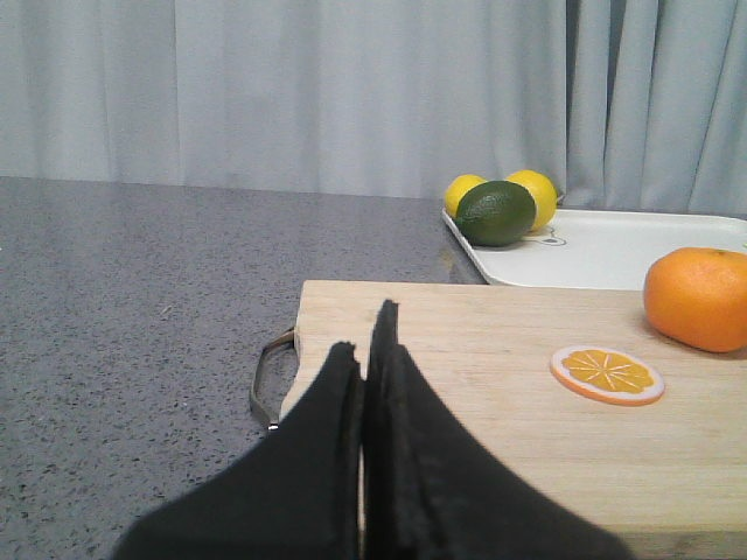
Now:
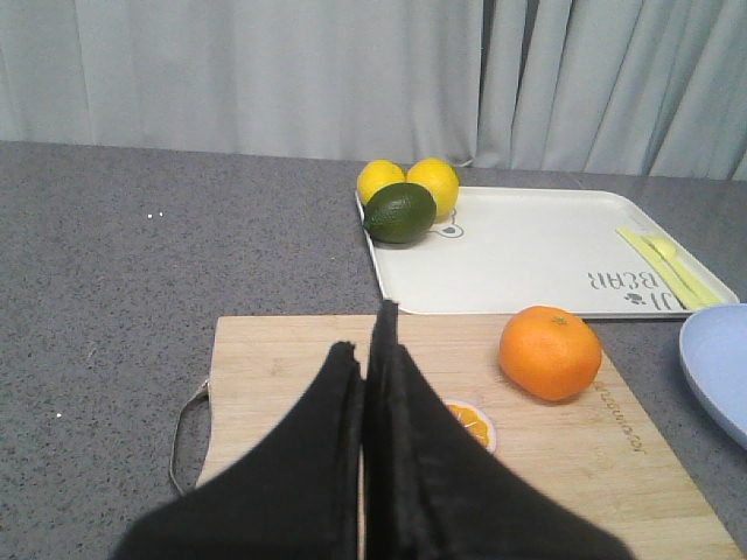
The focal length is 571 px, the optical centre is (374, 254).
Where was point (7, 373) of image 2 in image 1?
[74, 320]
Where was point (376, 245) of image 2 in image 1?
[470, 244]
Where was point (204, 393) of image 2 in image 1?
[290, 336]
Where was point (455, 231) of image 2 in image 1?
[557, 241]
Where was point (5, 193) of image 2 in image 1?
[93, 209]
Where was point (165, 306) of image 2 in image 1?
[246, 280]
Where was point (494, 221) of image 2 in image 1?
[599, 236]
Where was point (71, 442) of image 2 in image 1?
[136, 373]
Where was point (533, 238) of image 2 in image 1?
[649, 247]
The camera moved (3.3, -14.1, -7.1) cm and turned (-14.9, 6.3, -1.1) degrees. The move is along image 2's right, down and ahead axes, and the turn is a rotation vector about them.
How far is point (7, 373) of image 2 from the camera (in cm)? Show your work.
Same point in image 1: (74, 320)
Lens distortion: small
Without the rotation = (74, 320) rotated by (14.9, -6.3, 1.1) degrees = (-13, 163)
Parallax in y = 163 - 373 = -210 px
Pixels from centre = 163 - 254 = -91 px
Depth = (focal length × move down - pixels from centre × move ahead) / parallax = (571 × (-14.1) - (-91) × (-7.1)) / (-210) = (-8051.1 - 646.1) / (-210) = -8697.2 / (-210) = 41.4 cm
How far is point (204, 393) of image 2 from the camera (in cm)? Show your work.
Same point in image 1: (290, 336)
Lens distortion: small
Without the rotation = (290, 336) rotated by (14.9, -6.3, 1.1) degrees = (224, 184)
Parallax in y = 184 - 393 = -209 px
Pixels from centre = 184 - 254 = -70 px
Depth = (focal length × move down - pixels from centre × move ahead) / parallax = (571 × (-14.1) - (-70) × (-7.1)) / (-209) = (-8051.1 - 497) / (-209) = -8548.1 / (-209) = 40.9 cm
